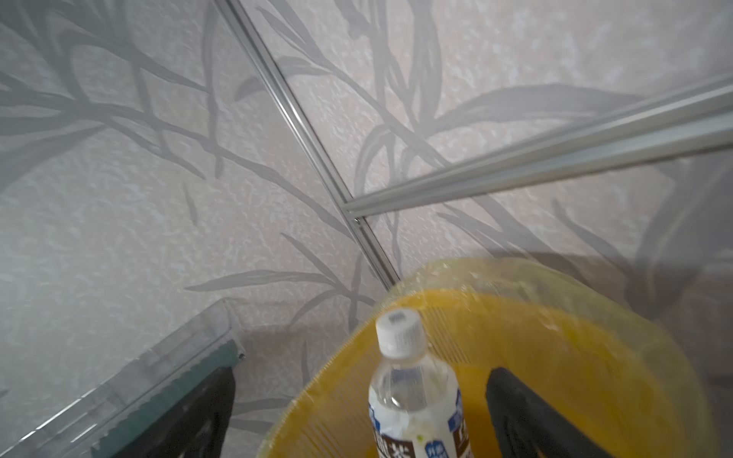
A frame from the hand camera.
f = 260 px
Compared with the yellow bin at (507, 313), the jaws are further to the left in the image.
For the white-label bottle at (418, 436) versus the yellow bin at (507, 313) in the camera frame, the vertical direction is down.
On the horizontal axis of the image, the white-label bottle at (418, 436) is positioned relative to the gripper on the right.
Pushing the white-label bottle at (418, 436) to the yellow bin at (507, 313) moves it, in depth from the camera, farther
